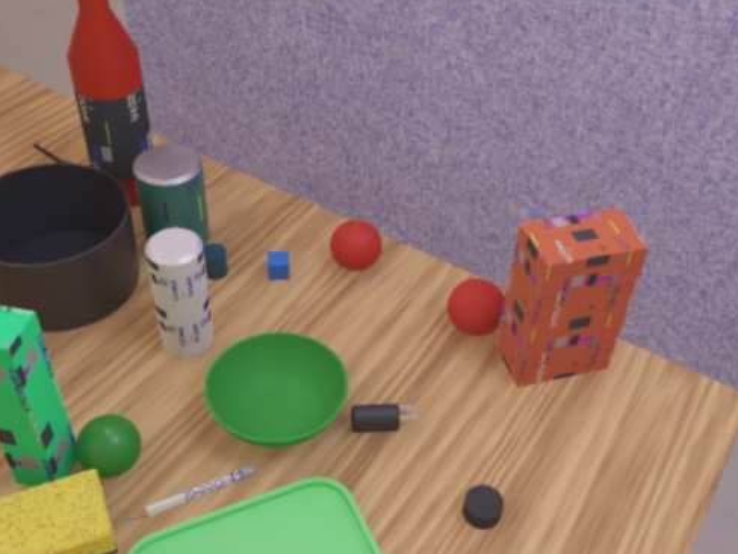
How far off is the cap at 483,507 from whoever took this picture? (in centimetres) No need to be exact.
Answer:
78 centimetres.
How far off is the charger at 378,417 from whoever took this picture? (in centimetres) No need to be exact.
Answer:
84 centimetres.
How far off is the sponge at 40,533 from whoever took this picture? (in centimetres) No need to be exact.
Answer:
73 centimetres.
